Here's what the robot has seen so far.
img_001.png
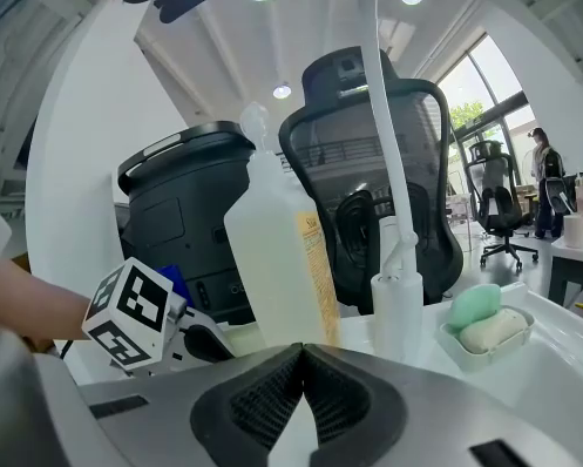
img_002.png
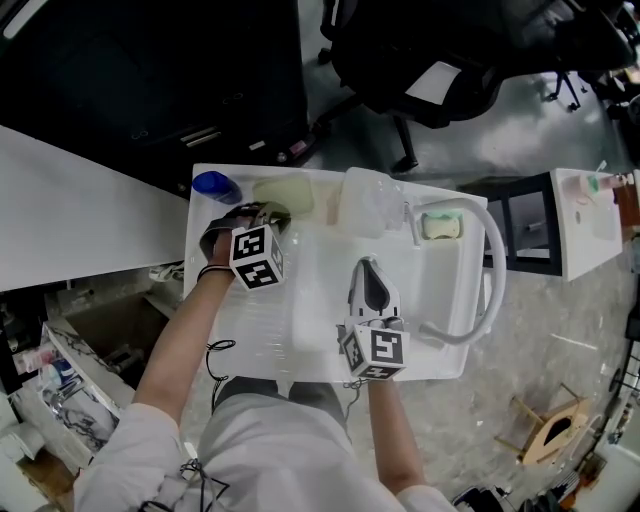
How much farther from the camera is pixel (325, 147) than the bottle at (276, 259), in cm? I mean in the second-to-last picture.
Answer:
36.0 centimeters farther.
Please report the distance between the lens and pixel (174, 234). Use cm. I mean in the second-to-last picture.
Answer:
It's about 49.3 centimeters away.
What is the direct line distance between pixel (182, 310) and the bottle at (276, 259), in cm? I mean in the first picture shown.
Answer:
About 15.4 centimeters apart.
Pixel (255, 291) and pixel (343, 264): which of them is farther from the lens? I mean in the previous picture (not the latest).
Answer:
Probably pixel (343, 264).
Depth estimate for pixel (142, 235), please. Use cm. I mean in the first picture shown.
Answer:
I'd estimate 50.4 centimeters.
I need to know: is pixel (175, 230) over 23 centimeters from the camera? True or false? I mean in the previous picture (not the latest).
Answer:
true
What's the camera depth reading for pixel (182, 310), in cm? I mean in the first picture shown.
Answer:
Close to 19.3 centimeters.
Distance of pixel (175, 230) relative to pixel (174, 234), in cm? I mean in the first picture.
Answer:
Estimated: 1.2 centimeters.
